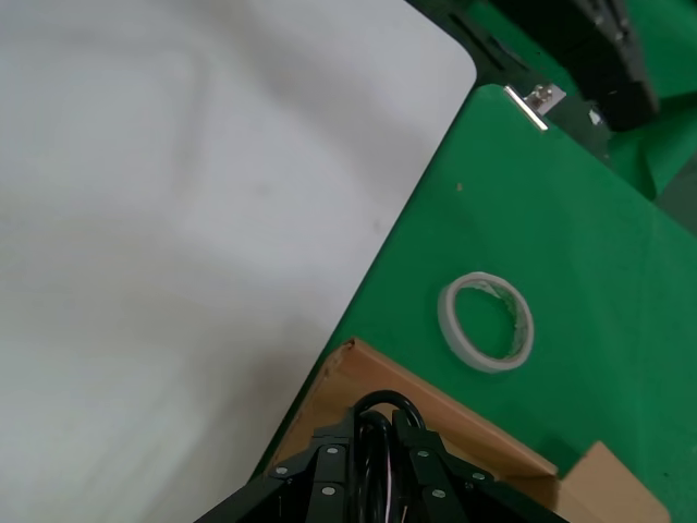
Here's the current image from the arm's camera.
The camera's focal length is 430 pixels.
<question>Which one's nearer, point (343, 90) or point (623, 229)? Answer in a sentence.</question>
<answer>Between point (343, 90) and point (623, 229), the one closer to the camera is point (343, 90).</answer>
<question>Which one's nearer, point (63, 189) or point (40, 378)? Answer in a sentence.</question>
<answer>Between point (63, 189) and point (40, 378), the one closer to the camera is point (40, 378).</answer>
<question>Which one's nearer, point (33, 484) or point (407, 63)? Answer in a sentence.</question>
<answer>Between point (33, 484) and point (407, 63), the one closer to the camera is point (33, 484).</answer>
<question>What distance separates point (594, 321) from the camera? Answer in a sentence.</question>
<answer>From where the picture was taken, point (594, 321) is about 443mm away.</answer>
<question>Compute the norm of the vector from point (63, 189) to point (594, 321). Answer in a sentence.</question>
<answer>The distance separating point (63, 189) and point (594, 321) is roughly 490mm.</answer>
